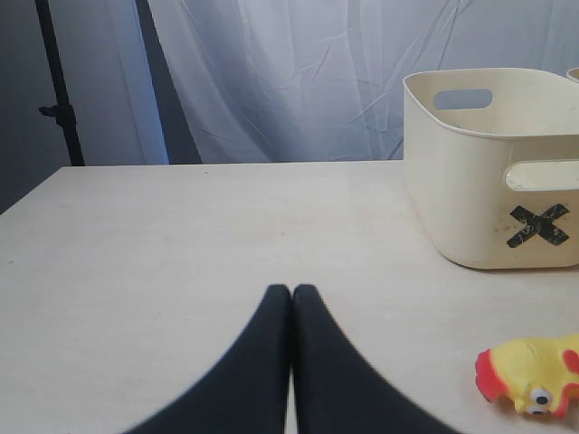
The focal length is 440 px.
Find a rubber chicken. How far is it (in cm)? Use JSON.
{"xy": [534, 371], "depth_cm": 29.1}
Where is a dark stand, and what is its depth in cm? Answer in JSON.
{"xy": [63, 112], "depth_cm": 78.1}
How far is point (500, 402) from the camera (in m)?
0.306
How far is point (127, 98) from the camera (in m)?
1.101
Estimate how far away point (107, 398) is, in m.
0.329
